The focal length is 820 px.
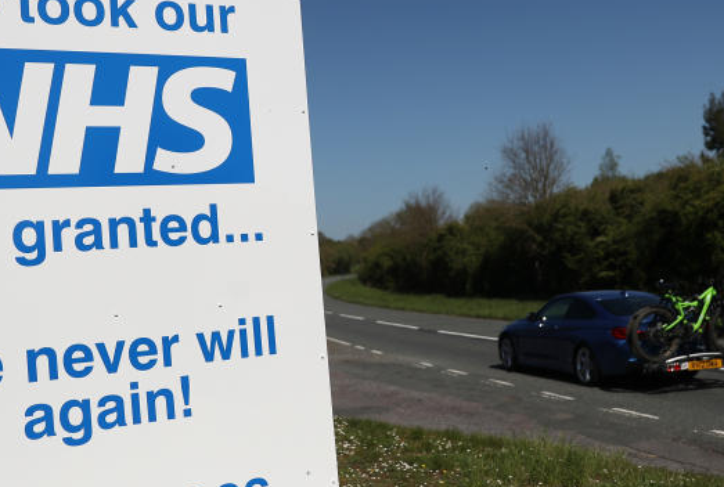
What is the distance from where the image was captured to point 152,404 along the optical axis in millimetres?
2258

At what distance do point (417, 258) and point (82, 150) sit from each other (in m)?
46.6

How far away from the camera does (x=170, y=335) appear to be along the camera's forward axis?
2304 mm

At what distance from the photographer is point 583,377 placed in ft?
40.3

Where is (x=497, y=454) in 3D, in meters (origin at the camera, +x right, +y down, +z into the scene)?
(1.19, 1.85, 7.17)

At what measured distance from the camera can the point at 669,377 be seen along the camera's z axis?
40.5ft

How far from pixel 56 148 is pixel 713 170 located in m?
22.8

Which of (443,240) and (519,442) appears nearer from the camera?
(519,442)

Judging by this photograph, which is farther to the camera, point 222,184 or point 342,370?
point 342,370

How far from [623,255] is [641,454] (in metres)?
20.1

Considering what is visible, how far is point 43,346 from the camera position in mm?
2161

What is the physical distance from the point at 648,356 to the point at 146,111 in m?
10.00

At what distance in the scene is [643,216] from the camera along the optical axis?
81.1ft

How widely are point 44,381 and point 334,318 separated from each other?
30666 mm

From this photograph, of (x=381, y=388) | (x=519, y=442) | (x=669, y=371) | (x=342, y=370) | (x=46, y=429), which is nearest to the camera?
(x=46, y=429)

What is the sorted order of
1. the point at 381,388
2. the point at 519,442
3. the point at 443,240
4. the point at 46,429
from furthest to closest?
the point at 443,240, the point at 381,388, the point at 519,442, the point at 46,429

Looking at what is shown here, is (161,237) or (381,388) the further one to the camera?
(381,388)

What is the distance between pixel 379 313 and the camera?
35.0 meters

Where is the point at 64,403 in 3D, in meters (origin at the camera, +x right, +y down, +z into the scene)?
(-0.78, 0.42, 2.17)

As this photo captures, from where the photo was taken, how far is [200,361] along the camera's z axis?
7.66ft

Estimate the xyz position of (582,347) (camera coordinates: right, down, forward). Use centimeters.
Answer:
(333, 158, 1228)

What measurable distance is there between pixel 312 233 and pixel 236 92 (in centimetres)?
49

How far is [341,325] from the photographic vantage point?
93.3 ft
